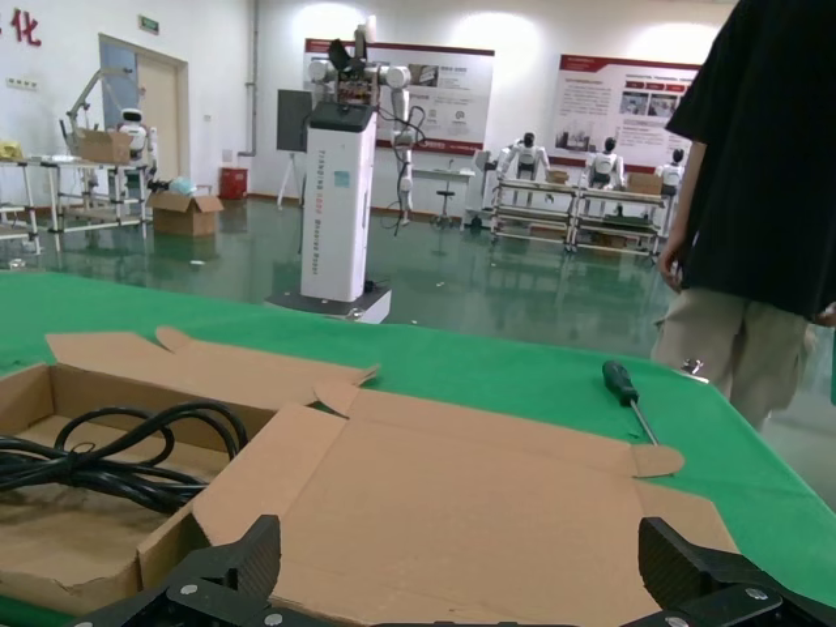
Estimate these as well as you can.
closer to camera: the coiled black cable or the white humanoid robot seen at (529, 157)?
the coiled black cable

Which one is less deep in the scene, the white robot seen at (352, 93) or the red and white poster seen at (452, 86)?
the white robot

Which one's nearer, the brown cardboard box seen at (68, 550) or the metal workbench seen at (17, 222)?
the brown cardboard box

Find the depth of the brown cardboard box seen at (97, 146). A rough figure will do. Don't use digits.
four hundred forty-seven centimetres

